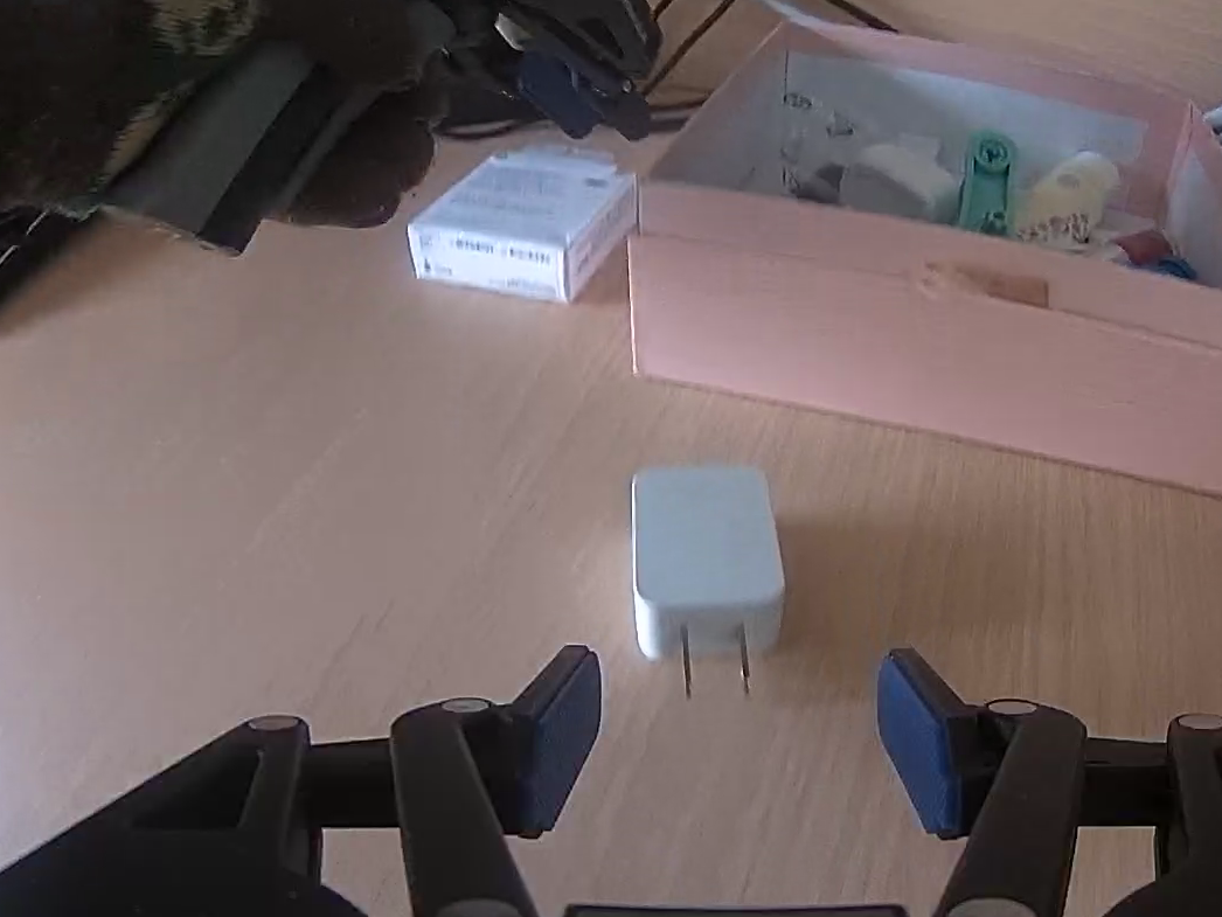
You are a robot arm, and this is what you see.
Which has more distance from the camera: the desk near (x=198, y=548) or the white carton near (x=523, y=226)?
The white carton.
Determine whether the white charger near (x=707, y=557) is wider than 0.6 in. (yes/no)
Yes.
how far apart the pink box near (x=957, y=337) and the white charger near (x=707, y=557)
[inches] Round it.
4 in.
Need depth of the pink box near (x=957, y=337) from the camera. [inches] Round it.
9 in.
